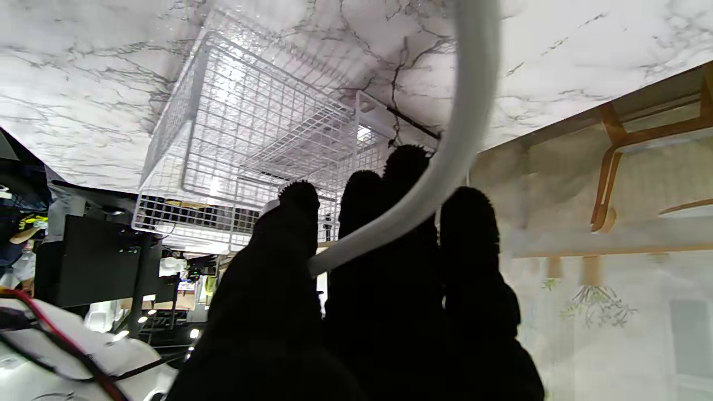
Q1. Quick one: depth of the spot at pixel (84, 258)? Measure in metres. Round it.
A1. 1.02

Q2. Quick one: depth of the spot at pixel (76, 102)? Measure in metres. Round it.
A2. 0.41

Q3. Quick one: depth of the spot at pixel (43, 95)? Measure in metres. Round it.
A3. 0.40

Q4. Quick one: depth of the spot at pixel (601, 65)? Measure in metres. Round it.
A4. 0.30

